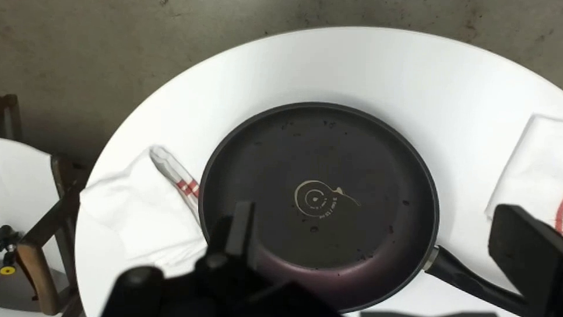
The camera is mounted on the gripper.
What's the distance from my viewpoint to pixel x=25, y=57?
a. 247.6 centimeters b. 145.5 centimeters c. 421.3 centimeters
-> b
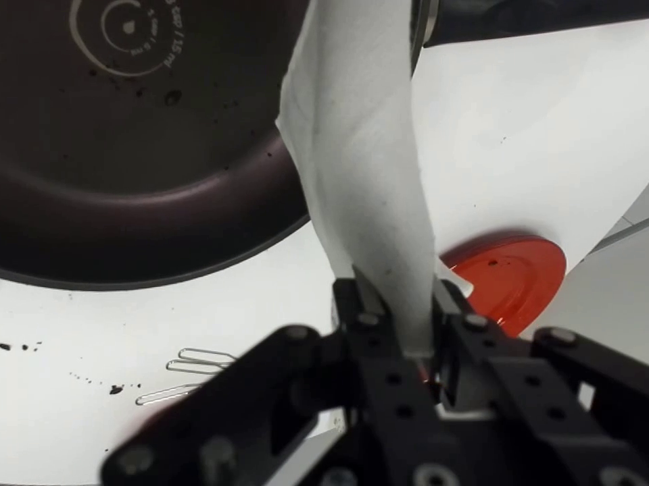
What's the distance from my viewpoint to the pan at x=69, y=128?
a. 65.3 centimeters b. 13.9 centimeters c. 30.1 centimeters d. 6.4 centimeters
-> c
